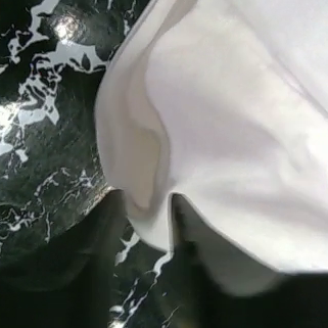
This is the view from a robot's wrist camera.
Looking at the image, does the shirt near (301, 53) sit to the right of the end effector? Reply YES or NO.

YES

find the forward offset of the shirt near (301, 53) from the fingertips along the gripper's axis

~11.3 cm

